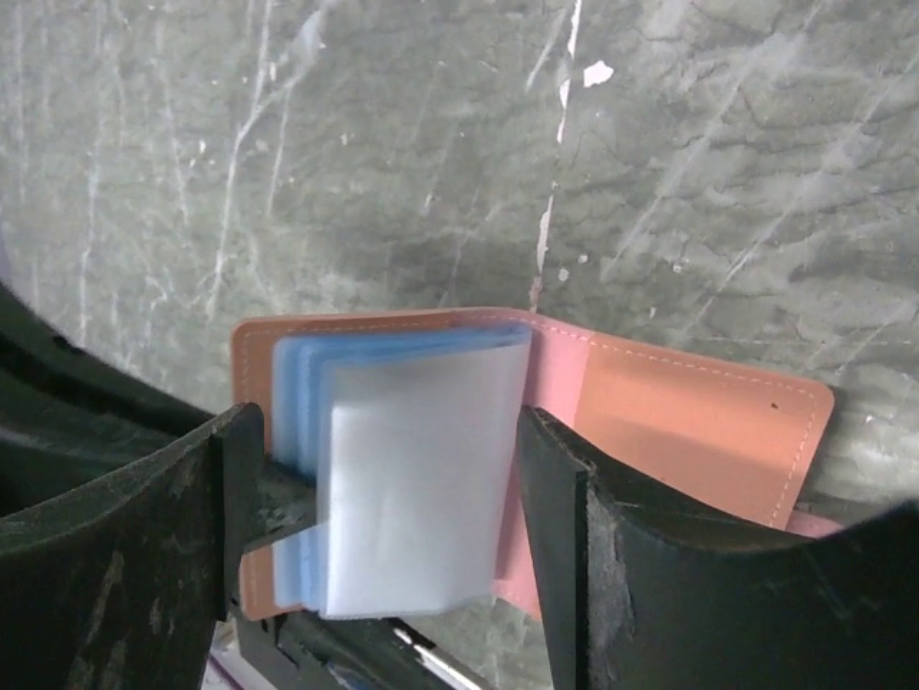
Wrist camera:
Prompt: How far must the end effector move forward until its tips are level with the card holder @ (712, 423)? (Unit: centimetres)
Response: 1.3 cm

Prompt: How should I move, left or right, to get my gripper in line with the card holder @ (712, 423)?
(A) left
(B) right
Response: (B)

